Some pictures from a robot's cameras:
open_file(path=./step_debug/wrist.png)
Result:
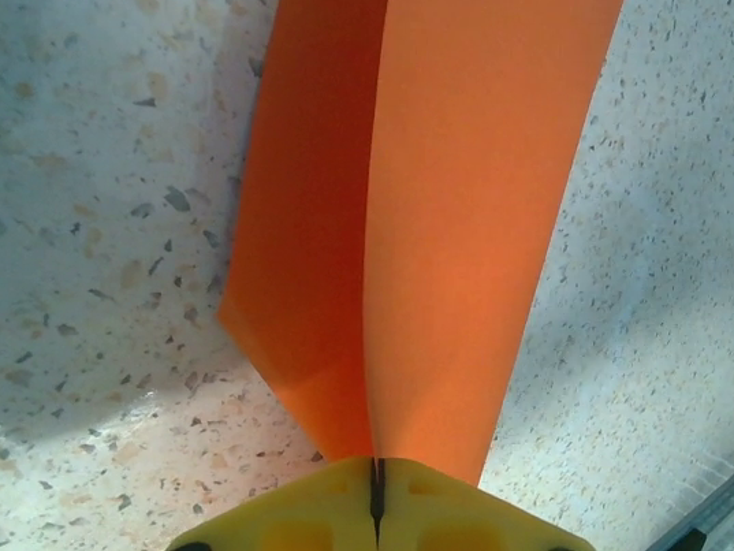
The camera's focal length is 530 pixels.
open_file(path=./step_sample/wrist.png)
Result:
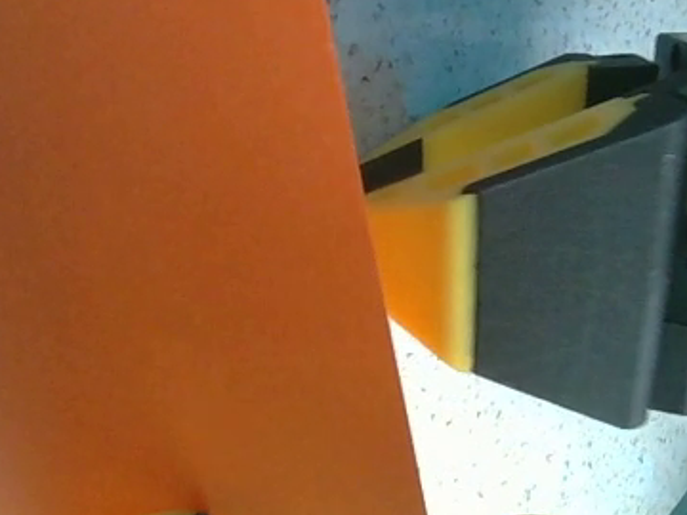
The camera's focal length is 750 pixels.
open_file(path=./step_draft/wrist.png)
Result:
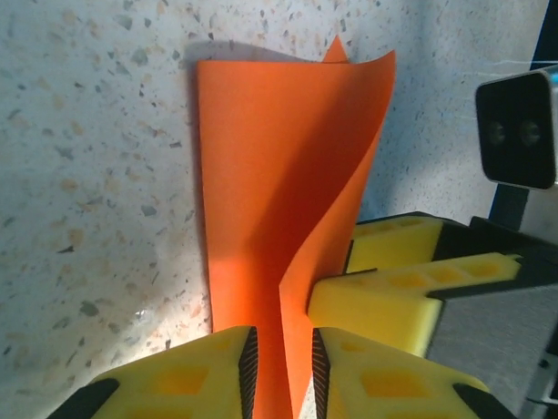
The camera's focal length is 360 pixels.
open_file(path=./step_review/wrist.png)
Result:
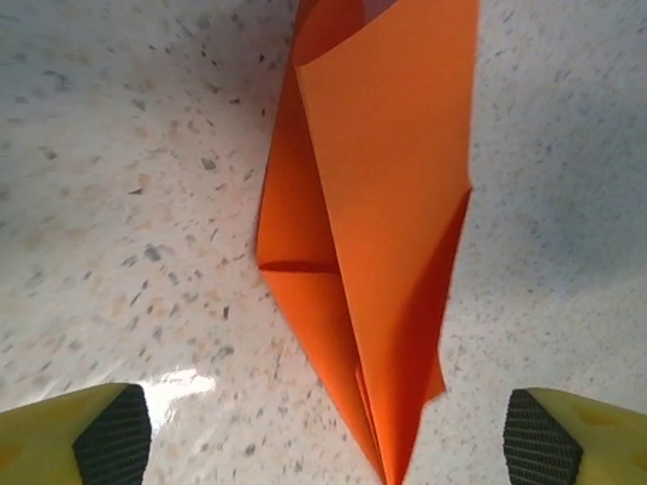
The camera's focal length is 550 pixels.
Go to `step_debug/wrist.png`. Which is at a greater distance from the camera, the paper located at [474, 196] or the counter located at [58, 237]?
paper
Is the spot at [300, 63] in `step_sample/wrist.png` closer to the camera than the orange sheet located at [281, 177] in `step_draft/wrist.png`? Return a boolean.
true
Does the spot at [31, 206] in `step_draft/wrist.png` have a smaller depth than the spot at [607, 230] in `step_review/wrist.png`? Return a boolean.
true
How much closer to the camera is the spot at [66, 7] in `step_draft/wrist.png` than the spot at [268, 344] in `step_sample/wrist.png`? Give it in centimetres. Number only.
2.1
